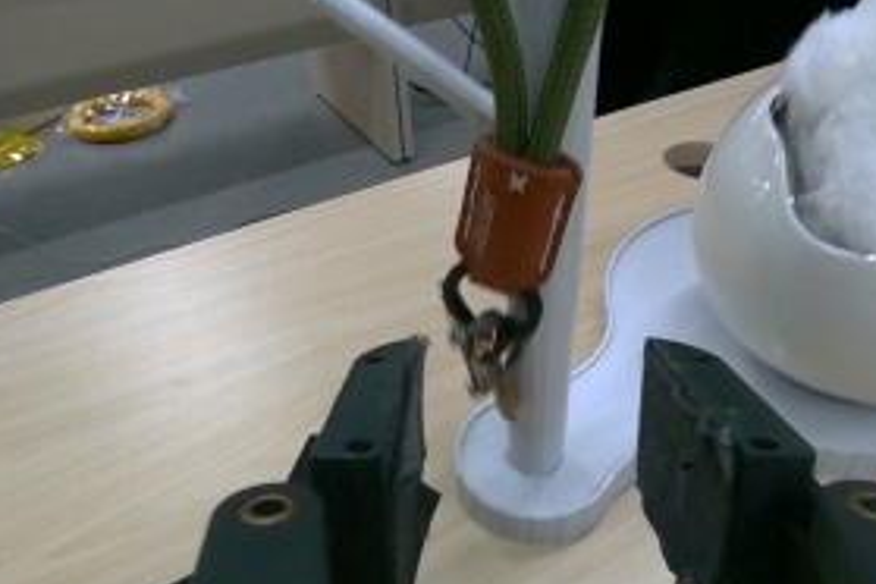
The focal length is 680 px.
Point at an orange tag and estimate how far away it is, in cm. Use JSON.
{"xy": [519, 196], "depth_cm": 14.2}
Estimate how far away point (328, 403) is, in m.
0.280
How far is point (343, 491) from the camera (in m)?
0.074
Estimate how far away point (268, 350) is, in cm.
30.5
